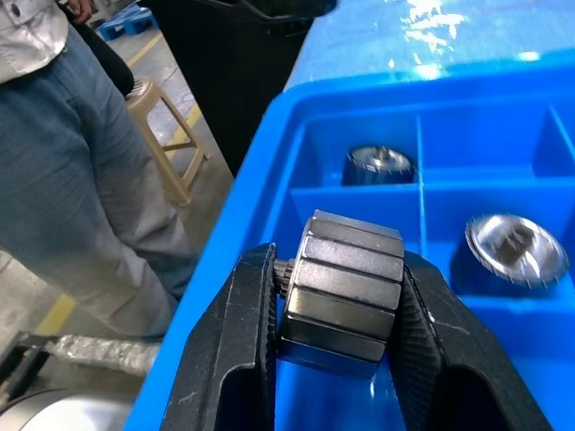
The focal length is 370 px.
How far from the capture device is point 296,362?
84mm

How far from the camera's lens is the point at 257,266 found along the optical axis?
0.082 meters

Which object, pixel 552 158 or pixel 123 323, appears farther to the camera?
pixel 123 323

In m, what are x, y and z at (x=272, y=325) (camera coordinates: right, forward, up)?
(-0.003, 0.074, -0.022)

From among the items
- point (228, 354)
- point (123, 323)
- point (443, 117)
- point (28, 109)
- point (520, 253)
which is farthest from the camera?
point (123, 323)

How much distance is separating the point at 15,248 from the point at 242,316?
657 mm

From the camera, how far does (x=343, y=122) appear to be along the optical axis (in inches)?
7.13

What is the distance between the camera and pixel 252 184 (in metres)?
0.150

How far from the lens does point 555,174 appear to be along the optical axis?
155 millimetres

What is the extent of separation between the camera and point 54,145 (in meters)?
0.521

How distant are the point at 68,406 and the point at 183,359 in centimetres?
28.2

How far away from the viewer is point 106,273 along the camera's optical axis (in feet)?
2.298

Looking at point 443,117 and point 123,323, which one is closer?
point 443,117

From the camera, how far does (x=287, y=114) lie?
179mm

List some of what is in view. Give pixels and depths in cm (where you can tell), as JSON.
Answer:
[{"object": "blue tray", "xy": [269, 190], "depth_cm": 15.1}, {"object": "ribbed metal roller", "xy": [342, 293], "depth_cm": 7.7}, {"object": "beige stool", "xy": [163, 129]}]

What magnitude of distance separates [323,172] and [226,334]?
14.9 cm

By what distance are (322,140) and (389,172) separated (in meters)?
0.039

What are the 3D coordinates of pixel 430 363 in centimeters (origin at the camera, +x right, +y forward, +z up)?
(2.5, 6.3, -2.6)
